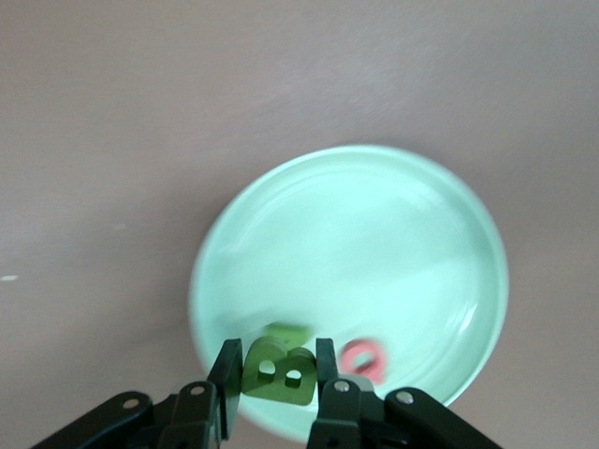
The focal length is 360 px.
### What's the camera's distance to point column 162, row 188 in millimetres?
231

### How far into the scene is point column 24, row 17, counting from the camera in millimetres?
208

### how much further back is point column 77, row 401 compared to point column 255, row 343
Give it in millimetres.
101

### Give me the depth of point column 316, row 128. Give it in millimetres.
229

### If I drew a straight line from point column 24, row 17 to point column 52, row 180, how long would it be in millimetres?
93

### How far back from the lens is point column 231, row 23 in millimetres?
215

